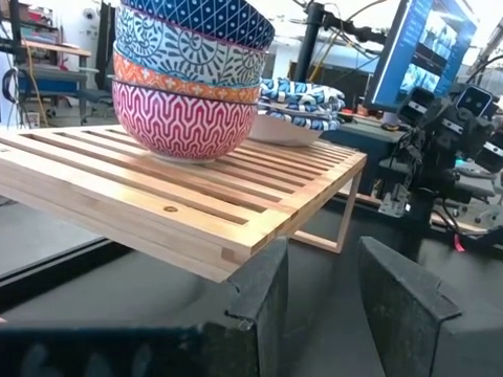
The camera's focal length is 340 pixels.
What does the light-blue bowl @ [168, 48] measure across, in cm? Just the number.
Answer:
3.3
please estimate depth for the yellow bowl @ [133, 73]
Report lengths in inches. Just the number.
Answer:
9.7
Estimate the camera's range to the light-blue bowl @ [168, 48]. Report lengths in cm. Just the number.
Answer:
23.2
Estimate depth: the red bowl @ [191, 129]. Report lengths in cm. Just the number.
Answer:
25.8
